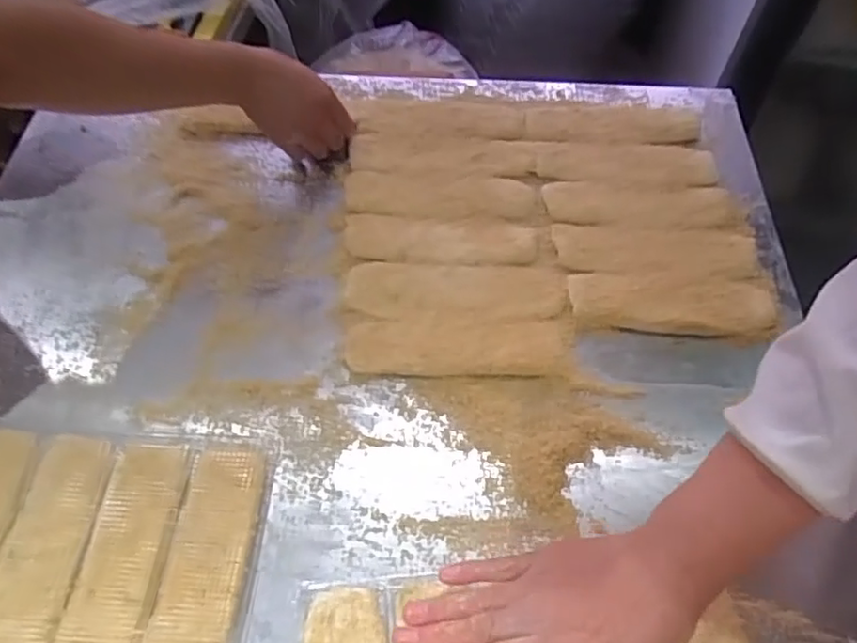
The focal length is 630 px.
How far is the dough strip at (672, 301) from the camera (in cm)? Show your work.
Opposite edges: (569, 300), (778, 311)
Real span ≈ 19.1 cm
Span in the image = sqrt((778 - 569)^2 + (311 - 300)^2) = 209 px
Depth = focal length * real span / span in the image = 630 * 19.1 / 209 = 57.6 cm
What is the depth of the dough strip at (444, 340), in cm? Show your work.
Opposite edges: (344, 343), (570, 343)
Real span ≈ 19.9 cm
Span in the image = 570 - 344 = 226 px
Depth = focal length * real span / span in the image = 630 * 19.9 / 226 = 55.5 cm
